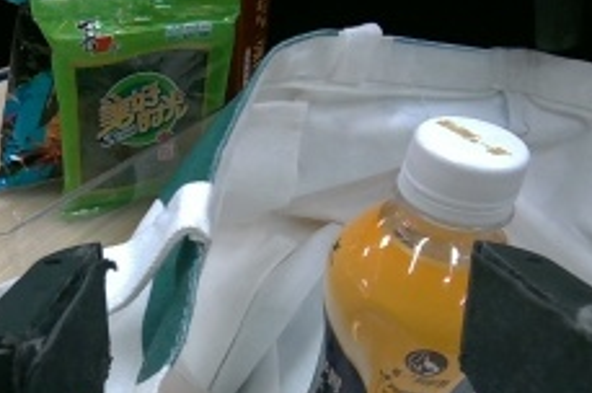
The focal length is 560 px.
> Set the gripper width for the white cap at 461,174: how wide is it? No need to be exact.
Looks like 3 centimetres.
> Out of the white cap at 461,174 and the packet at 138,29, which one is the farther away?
The more distant is the packet.
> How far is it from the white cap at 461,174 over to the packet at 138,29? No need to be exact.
Roughly 22 centimetres in a straight line.
